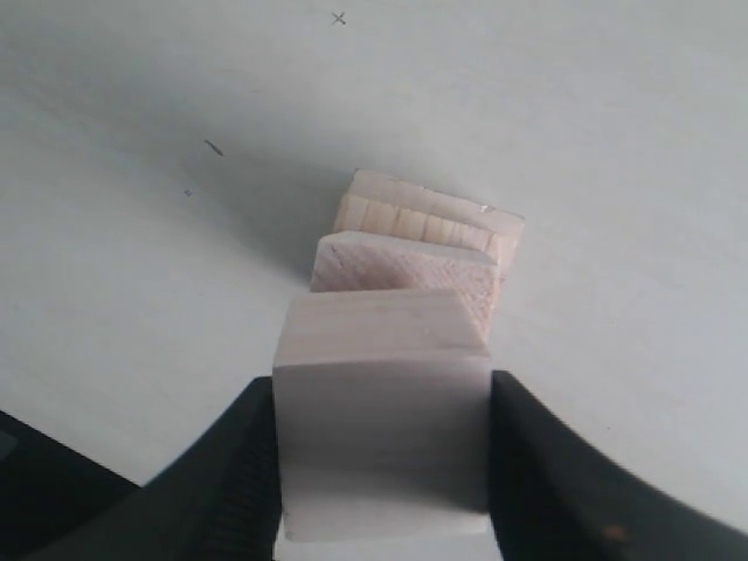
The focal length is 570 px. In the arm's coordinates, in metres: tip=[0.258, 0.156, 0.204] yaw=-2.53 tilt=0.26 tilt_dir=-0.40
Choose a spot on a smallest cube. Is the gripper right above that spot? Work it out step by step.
Smallest cube: at (382, 409)
Going straight down, the gripper lands at: (379, 419)
Offset right in the picture ≈ 0.002 m
Offset up in the picture ≈ 0.006 m
Picture right, in the arm's axes = (cos(yaw), sin(yaw)) = (cos(-2.53), sin(-2.53)) = (-0.819, -0.574)
Picture up, in the arm's axes = (-sin(yaw), cos(yaw)) = (0.574, -0.819)
Move = offset right * picture right + offset up * picture up = 0.002 * (-0.819, -0.574) + 0.006 * (0.574, -0.819) = (0.002, -0.006) m
Target = tip + move = (0.258, 0.156) + (0.002, -0.006) = (0.260, 0.150) m
Distance to move = sqrt(0.002^2 + (-0.006)^2) = 0.006 m
Lined up (within 0.02 m)? 0.006 < 0.02, so yes
